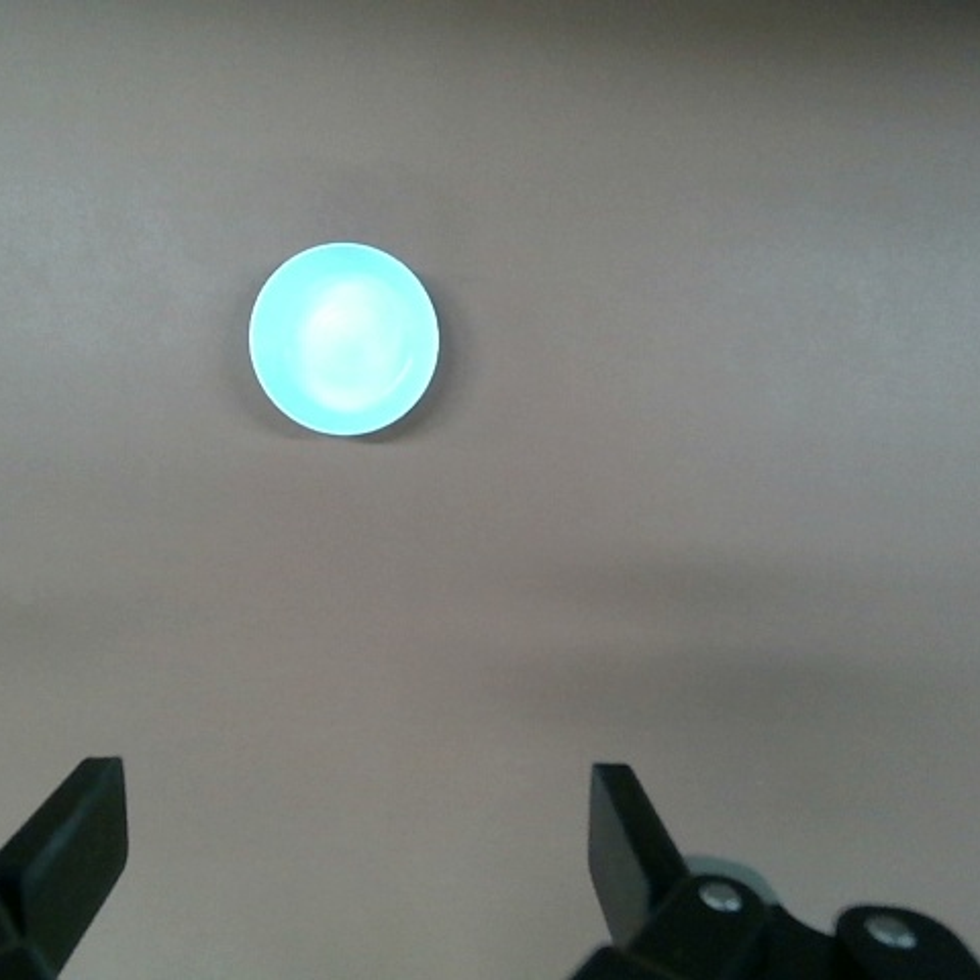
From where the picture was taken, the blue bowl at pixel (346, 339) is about 53.0 cm away.
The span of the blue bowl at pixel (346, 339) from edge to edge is 12.2 cm.
